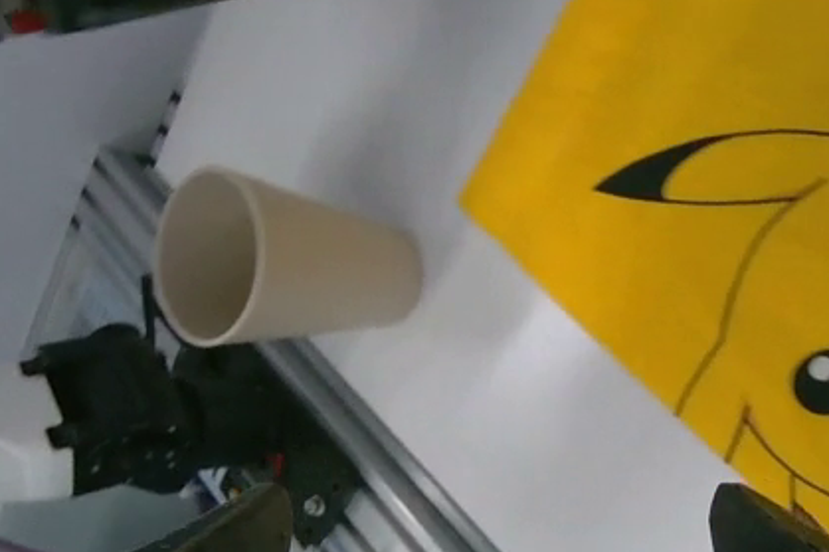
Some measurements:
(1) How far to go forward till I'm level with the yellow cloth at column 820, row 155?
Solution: 21 centimeters
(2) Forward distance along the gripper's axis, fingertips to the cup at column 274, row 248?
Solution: 20 centimeters
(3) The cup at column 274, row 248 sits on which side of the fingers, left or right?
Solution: left
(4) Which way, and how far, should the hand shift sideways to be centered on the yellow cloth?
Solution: right by 14 centimeters
